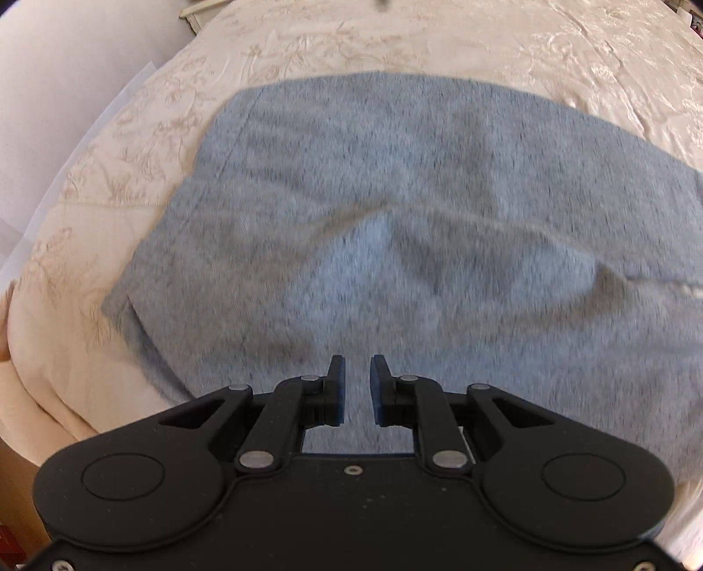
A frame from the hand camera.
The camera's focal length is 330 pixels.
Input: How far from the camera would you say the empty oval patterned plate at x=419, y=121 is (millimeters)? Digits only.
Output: Not in frame.
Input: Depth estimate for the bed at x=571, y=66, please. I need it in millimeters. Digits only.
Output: 303
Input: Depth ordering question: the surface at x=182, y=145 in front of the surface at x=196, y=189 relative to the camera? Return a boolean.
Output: False
